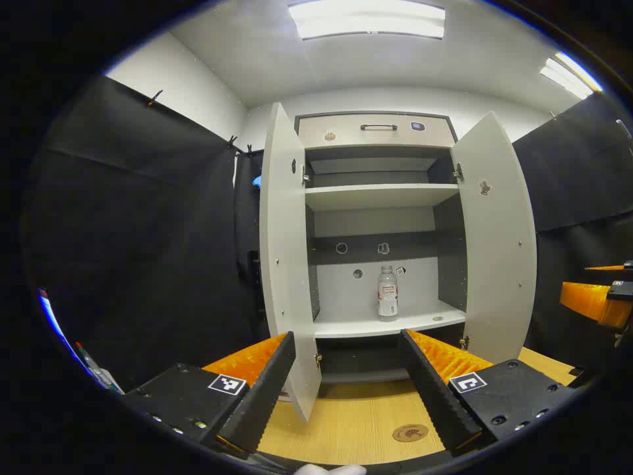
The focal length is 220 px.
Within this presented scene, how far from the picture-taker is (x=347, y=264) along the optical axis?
79.0 cm

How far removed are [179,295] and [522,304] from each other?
109.5 centimetres

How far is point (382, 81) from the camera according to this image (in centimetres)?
137.2

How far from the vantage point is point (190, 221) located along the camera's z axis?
83.2 cm

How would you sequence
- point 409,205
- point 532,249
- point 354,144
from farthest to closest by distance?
point 409,205
point 354,144
point 532,249

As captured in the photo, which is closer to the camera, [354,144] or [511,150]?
[511,150]

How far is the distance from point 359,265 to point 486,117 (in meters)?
0.702

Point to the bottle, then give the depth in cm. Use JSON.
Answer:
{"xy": [388, 293], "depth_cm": 57.2}

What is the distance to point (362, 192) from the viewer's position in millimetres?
581

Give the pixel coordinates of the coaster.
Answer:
(410, 433)

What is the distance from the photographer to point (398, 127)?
0.530 meters

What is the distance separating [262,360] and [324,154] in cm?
62.6

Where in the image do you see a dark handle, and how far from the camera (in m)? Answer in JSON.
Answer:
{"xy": [378, 126], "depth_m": 0.540}

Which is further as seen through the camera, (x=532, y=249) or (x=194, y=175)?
(x=194, y=175)

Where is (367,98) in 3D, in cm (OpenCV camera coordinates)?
(38.0, -139.5, 146.3)

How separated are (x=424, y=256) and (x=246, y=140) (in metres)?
1.667

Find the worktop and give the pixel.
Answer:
(354, 423)

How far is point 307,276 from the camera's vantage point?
52.1 centimetres

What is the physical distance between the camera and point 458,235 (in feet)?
1.818

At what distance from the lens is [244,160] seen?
3.937 ft

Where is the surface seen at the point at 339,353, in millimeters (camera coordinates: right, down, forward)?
(71, 503, 701)
